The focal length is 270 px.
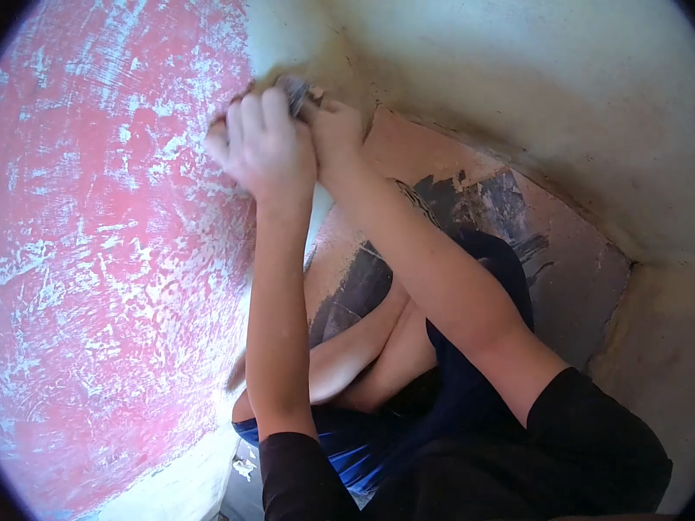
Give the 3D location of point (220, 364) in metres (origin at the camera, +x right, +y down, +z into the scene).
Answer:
(-0.227, 0.184, 0.411)

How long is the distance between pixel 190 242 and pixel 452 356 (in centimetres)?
38.3

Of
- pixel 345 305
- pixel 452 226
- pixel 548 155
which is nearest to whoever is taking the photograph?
pixel 548 155

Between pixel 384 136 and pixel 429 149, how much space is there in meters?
0.096

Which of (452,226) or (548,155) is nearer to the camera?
(548,155)

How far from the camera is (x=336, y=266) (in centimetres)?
56.8

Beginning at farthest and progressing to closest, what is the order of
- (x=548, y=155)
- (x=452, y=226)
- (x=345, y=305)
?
(x=345, y=305) > (x=452, y=226) > (x=548, y=155)

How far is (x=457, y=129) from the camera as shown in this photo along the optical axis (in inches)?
16.72

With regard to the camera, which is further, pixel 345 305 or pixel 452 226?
pixel 345 305

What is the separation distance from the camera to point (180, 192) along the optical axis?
8.22 inches

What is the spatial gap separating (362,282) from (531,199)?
393mm

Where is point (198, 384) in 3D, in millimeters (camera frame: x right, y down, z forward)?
(-252, 207, 365)

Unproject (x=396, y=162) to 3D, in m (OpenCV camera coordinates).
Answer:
(0.100, -0.199, 0.515)

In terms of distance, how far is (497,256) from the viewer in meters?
0.296

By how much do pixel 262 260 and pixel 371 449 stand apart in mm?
403

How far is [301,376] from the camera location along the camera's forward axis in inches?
11.40

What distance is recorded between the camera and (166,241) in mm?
218

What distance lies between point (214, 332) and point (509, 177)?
0.595 meters

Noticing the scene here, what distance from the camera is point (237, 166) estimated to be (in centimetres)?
21.3

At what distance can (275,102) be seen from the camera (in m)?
0.196

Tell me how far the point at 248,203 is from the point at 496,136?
40.1 centimetres

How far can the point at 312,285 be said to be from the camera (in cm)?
58.6
